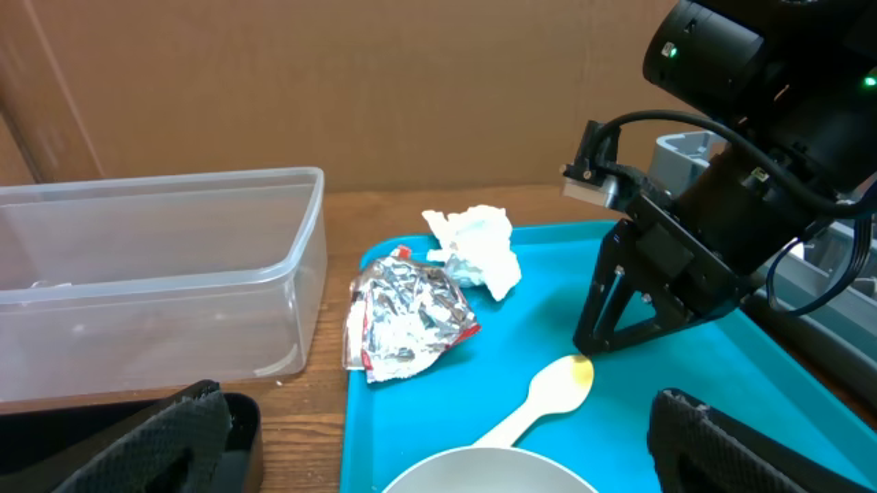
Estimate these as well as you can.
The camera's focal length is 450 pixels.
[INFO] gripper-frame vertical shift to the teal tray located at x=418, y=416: Down by 0.154 metres.
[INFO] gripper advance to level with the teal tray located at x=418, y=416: 0.141 metres.
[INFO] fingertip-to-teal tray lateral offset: Left by 0.014 metres.
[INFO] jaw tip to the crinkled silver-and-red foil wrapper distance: 0.225 metres.
